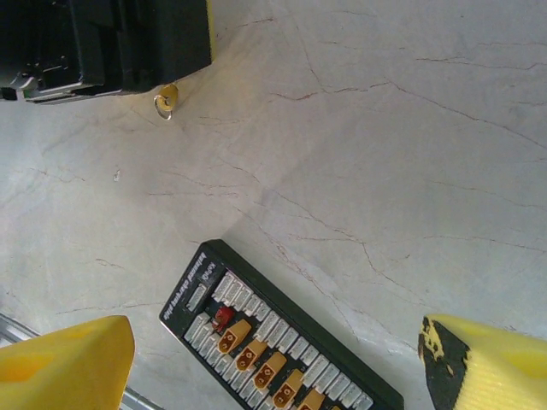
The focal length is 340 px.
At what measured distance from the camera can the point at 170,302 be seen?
0.716ft

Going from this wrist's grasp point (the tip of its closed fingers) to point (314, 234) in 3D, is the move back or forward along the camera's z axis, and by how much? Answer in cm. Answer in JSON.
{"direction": "forward", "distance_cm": 10.3}

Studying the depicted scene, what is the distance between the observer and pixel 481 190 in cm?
16.0

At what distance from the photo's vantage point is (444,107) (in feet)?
0.541

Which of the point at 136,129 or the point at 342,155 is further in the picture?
the point at 136,129

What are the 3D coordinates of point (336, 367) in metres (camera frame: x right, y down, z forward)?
(0.035, 0.085, 0.176)

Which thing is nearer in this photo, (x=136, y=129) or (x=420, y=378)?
(x=420, y=378)

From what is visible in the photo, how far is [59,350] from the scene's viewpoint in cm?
7.1

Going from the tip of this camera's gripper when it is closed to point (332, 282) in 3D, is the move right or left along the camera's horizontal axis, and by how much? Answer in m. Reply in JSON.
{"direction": "right", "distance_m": 0.035}

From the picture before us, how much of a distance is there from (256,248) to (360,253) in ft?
0.209

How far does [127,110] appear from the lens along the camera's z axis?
0.252 metres

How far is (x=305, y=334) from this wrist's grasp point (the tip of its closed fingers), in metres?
0.098

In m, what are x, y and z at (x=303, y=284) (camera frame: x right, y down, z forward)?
(0.020, 0.047, 0.199)

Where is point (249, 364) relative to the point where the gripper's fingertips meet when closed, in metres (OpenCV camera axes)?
(-0.012, 0.053, 0.093)

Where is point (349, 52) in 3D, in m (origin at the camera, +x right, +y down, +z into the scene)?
(0.044, -0.084, 0.183)

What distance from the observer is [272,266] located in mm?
208

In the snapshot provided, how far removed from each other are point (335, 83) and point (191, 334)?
17.6cm

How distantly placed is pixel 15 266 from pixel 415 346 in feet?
1.162

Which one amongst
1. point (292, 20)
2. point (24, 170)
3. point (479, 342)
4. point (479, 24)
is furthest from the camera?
point (24, 170)

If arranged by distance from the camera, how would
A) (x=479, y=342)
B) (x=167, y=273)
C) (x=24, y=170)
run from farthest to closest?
(x=24, y=170), (x=167, y=273), (x=479, y=342)

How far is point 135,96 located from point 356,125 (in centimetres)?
16.6

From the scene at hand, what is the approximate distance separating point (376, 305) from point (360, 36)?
5.76 inches

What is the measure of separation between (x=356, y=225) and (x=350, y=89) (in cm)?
7.5

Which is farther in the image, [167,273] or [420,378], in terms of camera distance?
[167,273]

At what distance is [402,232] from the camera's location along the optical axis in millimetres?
175

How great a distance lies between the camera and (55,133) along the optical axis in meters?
0.289

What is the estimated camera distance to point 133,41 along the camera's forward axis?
0.146 m
